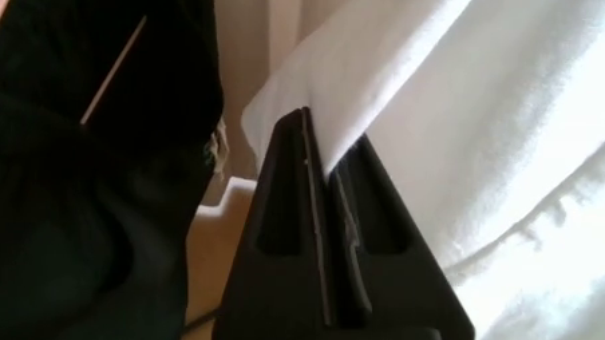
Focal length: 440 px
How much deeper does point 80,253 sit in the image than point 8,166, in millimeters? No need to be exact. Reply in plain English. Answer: 66 mm behind.
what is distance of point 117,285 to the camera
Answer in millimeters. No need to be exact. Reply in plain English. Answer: About 335 mm from the camera.
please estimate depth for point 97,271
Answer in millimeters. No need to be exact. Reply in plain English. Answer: 311 mm from the camera.
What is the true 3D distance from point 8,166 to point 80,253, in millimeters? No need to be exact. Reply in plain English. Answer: Best guess: 89 mm.
